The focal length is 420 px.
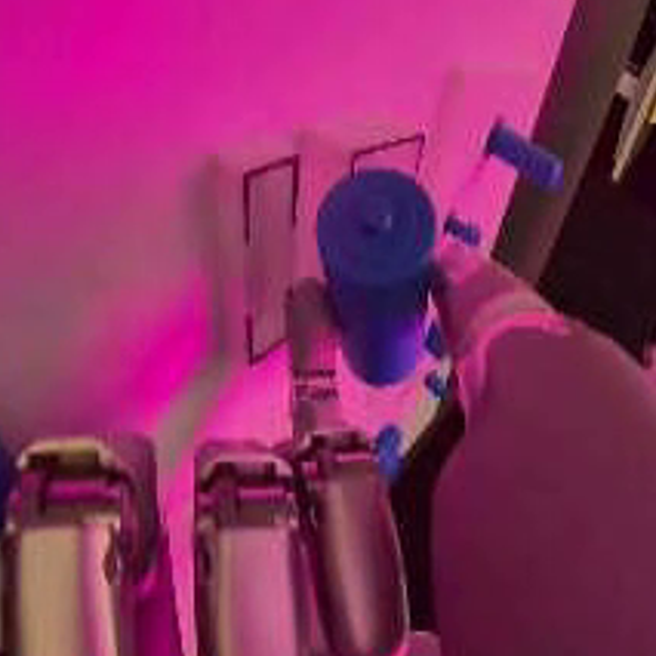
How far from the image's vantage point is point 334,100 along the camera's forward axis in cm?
13.0

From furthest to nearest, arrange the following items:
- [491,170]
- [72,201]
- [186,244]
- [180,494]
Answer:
[491,170]
[180,494]
[186,244]
[72,201]

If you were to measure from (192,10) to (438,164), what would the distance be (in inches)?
5.40

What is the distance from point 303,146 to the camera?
11.5 centimetres

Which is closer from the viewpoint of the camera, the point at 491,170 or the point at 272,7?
the point at 272,7

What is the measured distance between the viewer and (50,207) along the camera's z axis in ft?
0.264

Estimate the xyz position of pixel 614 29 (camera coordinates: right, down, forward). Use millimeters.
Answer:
(302, -285, 353)

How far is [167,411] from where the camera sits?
0.437ft

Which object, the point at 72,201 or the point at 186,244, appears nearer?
the point at 72,201

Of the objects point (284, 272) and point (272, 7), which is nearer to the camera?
point (272, 7)

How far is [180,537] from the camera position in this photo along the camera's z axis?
0.162 m

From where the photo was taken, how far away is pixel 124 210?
9.5cm

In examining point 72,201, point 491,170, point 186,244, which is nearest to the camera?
point 72,201

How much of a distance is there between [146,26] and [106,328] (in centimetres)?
5.9

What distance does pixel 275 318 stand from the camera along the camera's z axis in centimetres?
14.0

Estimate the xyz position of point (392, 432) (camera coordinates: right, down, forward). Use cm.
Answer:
(5.3, 6.9, 33.3)

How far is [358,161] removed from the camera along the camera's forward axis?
0.125 m

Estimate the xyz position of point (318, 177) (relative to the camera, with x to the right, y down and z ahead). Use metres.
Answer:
(-0.003, -0.035, 0.120)

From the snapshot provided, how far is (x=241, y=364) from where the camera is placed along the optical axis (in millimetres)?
155

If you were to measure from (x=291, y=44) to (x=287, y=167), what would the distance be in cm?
2.9

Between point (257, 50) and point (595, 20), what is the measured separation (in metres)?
0.362

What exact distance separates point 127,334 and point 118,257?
19 millimetres

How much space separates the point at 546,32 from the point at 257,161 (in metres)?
0.229
